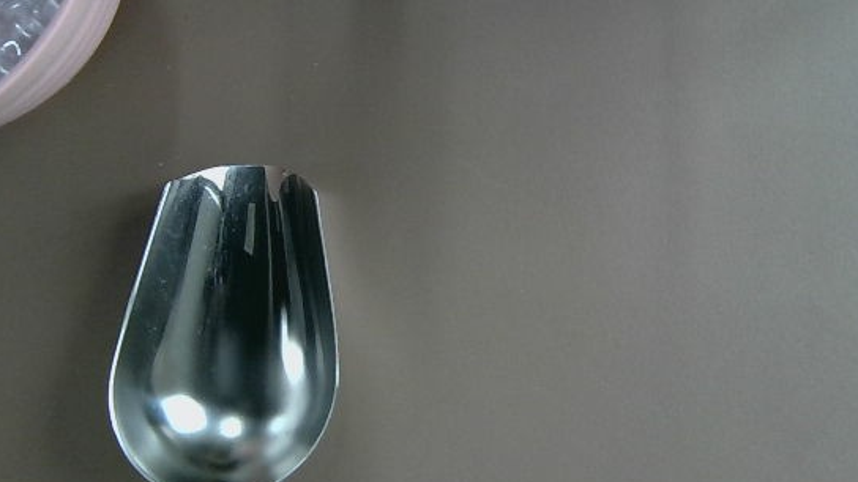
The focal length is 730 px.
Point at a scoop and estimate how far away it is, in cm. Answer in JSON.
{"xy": [226, 370], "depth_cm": 32.9}
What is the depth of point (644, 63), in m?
0.36
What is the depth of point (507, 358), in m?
0.35
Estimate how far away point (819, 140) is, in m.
0.36
